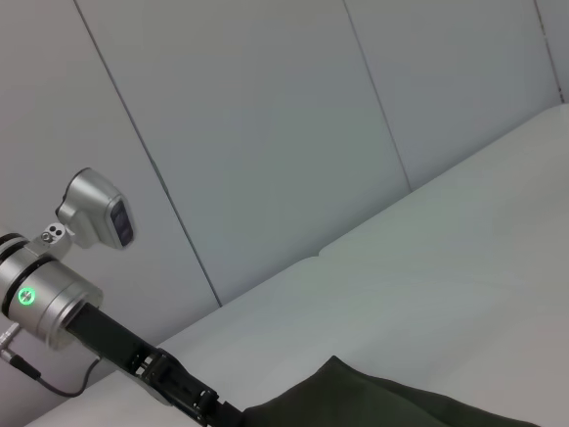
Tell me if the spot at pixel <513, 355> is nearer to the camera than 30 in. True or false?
True
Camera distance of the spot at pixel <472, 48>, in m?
Maybe 1.052 m.
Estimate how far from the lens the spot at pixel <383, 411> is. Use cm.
The spot at pixel <383, 411> sits about 45.4 cm away.
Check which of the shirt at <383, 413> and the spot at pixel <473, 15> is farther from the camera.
That's the spot at pixel <473, 15>.
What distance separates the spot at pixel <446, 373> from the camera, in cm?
I'd estimate 47.3 cm.
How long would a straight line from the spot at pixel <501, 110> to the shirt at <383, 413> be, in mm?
It's about 789 mm.
